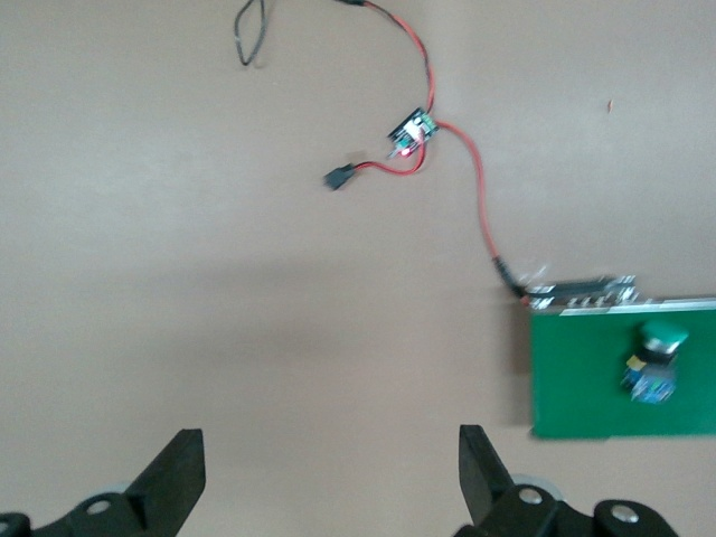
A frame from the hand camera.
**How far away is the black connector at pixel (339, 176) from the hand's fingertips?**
40.6 cm

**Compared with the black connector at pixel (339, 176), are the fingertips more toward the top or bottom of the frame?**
bottom

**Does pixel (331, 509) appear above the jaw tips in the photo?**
no

